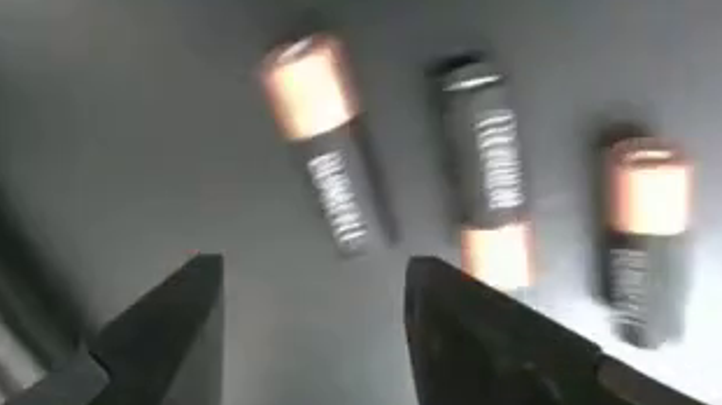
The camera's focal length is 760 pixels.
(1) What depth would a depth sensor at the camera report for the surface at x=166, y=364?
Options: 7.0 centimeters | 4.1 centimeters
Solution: 7.0 centimeters
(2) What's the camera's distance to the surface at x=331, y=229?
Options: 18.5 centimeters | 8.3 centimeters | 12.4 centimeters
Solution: 18.5 centimeters
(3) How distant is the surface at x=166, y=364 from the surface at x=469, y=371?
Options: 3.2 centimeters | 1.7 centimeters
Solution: 3.2 centimeters
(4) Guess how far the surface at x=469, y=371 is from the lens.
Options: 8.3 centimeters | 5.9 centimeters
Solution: 8.3 centimeters
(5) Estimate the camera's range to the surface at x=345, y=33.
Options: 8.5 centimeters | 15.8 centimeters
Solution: 15.8 centimeters
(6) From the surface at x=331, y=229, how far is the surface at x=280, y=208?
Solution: 1.4 centimeters
